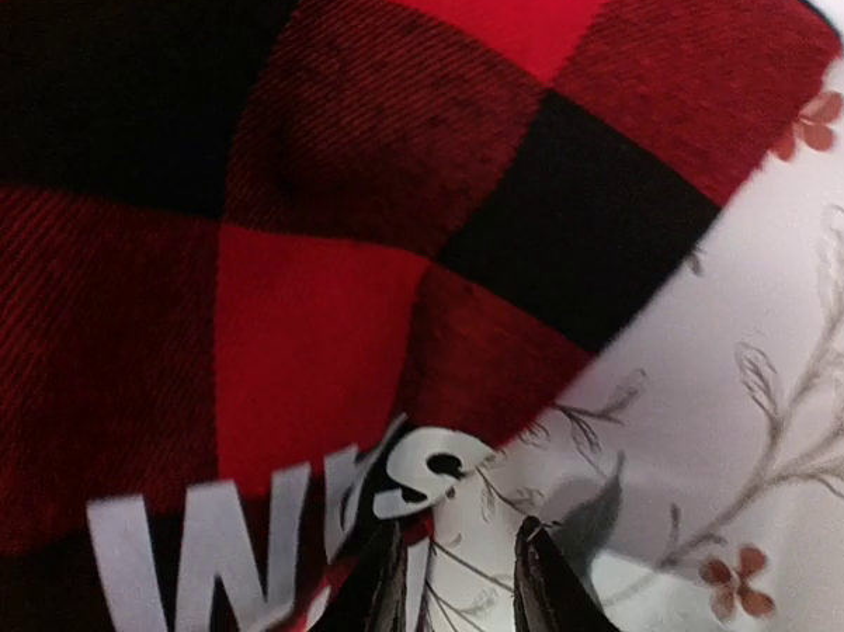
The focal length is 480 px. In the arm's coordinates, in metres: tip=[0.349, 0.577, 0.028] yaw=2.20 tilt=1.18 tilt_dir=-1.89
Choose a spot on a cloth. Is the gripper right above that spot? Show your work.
Cloth: at (334, 207)
Where the gripper would land: (503, 532)
Offset right in the image ≈ 0.029 m (measured in the arm's xy plane; from this camera angle, the point appears left of the landing spot)
Offset up in the image ≈ 0.052 m
Image right, in the arm's axes = (cos(yaw), sin(yaw)) = (cos(2.20), sin(2.20)) = (-0.589, 0.808)
Image up, in the arm's axes = (-sin(yaw), cos(yaw)) = (-0.808, -0.589)
Move = offset right × image right + offset up × image up = 0.029 × (-0.589, 0.808) + 0.052 × (-0.808, -0.589) = (-0.059, -0.007) m
Target = tip + move = (0.349, 0.577) + (-0.059, -0.007) = (0.290, 0.570) m
Distance to move = √((-0.059)² + (-0.007)²) = 0.059 m
Lined up (within 0.02 m)? 0.059 ≥ 0.02, so no
